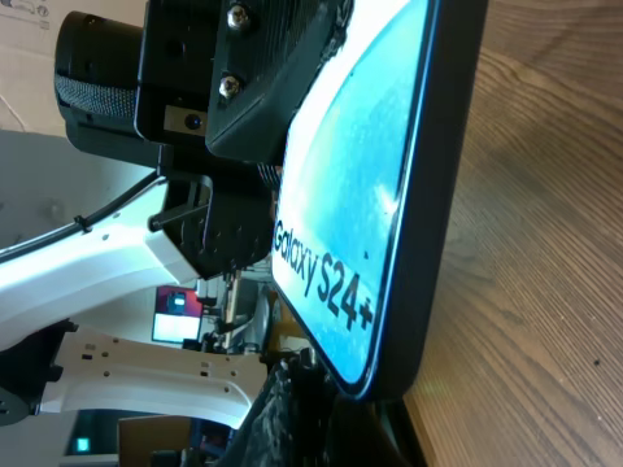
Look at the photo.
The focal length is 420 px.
What distance is point (583, 191) from the camera at in m? A rough figure will do.
Answer:
0.28 meters
how far away is point (491, 175) from point (8, 119)
(in m) A rough figure will do.
Answer:
0.91 meters
what is distance of point (491, 175) to the camera
(in m) A rough figure will do.
Answer:
0.38 meters
